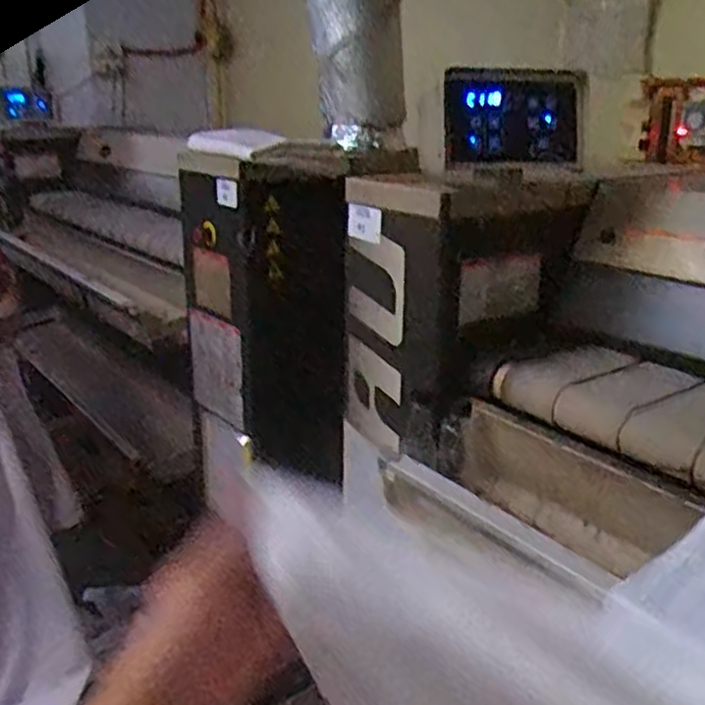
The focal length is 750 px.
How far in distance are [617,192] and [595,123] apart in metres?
0.964

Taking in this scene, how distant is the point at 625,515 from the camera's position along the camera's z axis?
0.982m

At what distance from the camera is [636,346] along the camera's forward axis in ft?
3.627

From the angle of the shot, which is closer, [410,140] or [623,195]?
[623,195]

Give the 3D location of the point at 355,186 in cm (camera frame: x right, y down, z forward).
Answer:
(0.6, -28.5, 128.3)

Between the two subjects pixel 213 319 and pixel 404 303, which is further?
pixel 213 319

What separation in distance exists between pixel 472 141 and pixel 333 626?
0.798 meters

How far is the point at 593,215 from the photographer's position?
1.257m

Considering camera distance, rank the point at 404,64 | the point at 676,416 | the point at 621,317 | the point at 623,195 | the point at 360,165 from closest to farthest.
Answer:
the point at 676,416
the point at 621,317
the point at 623,195
the point at 360,165
the point at 404,64

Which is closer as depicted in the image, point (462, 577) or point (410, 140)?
point (462, 577)

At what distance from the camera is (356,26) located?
1844mm

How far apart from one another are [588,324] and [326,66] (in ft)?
3.394

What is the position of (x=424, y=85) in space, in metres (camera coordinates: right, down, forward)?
(0.194, -0.718, 2.020)

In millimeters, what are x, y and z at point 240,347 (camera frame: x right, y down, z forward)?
(-277, -13, 1847)

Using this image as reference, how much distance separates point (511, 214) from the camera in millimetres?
1149

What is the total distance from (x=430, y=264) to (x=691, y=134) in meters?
1.238

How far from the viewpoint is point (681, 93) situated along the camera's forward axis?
6.627ft

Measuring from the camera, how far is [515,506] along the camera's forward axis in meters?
1.118

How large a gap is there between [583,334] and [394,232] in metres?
0.332

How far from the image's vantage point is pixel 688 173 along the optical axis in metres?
2.010

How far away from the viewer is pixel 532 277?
1207mm

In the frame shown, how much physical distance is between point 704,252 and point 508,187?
29.7 cm

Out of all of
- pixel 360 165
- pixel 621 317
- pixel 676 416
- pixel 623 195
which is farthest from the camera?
pixel 360 165
